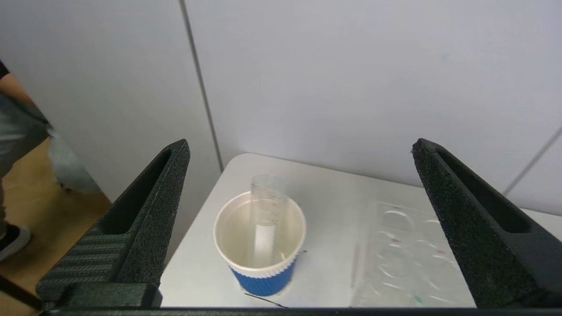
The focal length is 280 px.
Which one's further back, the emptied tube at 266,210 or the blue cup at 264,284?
the emptied tube
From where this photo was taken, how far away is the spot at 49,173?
145.3 centimetres
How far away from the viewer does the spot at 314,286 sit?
30.5 centimetres
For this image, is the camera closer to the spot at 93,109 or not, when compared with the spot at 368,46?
no
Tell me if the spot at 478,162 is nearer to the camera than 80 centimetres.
yes
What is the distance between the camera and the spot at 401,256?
30.7 centimetres
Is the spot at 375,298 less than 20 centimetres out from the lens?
no
